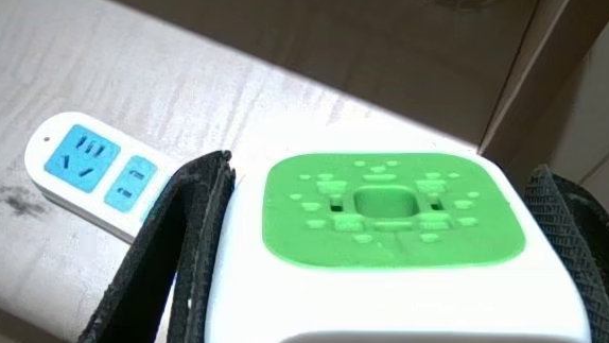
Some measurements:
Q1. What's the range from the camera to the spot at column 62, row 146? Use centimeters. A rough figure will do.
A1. It's 41 cm away.

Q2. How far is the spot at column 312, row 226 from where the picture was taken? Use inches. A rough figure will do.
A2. Somewhere near 3 in.

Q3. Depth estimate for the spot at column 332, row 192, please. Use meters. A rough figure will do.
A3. Looks like 0.09 m.

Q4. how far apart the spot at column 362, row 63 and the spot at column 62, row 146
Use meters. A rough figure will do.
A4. My estimate is 0.20 m.

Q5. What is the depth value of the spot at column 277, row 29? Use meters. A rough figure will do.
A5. Its depth is about 0.47 m.

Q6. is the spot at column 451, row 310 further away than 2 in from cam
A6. Yep.

